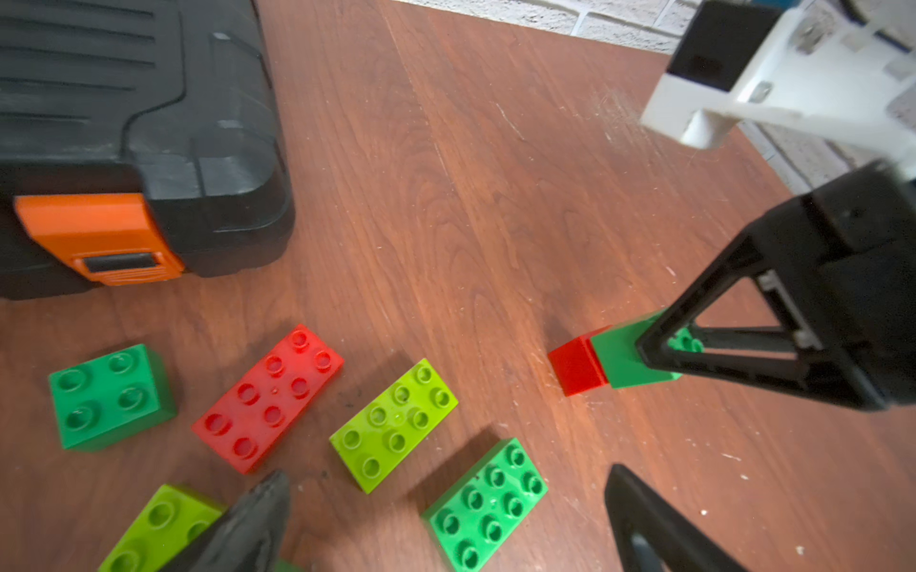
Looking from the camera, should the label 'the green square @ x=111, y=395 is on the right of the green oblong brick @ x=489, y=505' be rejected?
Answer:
Yes
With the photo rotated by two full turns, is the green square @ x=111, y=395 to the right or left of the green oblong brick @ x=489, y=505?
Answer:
Left
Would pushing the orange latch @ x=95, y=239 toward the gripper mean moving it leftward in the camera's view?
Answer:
No
